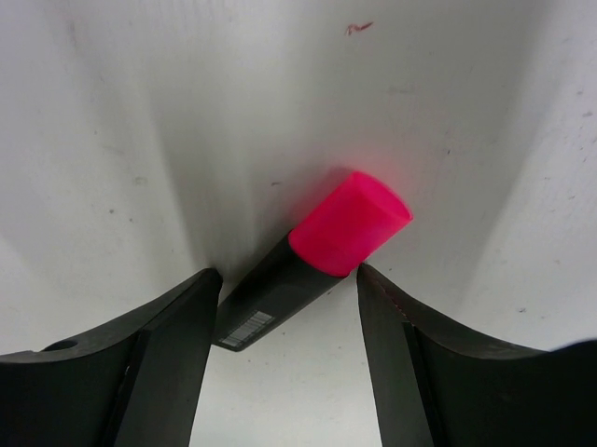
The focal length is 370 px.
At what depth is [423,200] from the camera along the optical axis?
12.7 cm

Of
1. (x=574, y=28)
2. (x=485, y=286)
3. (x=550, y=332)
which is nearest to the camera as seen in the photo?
(x=574, y=28)

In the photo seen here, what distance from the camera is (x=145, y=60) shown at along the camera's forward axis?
96mm

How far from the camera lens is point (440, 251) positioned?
0.144 m

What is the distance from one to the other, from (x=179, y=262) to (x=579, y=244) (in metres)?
0.157

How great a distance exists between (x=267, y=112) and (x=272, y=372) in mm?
158

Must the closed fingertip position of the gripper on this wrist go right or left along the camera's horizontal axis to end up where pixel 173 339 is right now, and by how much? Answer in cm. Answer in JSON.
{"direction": "left", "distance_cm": 2.8}

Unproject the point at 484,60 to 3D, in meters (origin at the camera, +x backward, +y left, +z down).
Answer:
(-0.096, -0.048, -0.043)

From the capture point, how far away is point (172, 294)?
4.31 inches

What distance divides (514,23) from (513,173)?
4.7 centimetres

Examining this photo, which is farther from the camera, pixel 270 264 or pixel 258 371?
pixel 258 371

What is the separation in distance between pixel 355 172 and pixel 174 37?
0.064 meters

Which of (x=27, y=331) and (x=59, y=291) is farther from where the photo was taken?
(x=27, y=331)

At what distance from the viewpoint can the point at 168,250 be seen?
0.144 metres

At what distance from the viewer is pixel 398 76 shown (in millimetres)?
99

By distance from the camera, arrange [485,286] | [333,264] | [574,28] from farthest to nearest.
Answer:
[485,286] > [333,264] > [574,28]

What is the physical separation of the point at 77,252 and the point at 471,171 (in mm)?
149

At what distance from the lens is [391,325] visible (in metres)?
0.092

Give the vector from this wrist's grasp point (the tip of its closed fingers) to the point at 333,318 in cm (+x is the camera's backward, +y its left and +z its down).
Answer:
(-2.5, -2.1, 2.4)

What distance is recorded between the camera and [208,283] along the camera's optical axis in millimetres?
131

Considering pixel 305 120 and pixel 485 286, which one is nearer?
pixel 305 120

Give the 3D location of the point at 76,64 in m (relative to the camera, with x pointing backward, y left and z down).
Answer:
(-0.097, 0.059, -0.043)

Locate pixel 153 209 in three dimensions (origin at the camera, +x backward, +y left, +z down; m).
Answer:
(-0.130, 0.052, -0.006)

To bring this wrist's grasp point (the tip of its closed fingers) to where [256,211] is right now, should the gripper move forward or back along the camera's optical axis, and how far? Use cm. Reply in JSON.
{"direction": "back", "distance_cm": 1.9}

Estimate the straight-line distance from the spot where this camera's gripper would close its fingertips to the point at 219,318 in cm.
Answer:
3.5

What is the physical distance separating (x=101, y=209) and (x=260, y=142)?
6.5cm

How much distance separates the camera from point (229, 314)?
149 mm
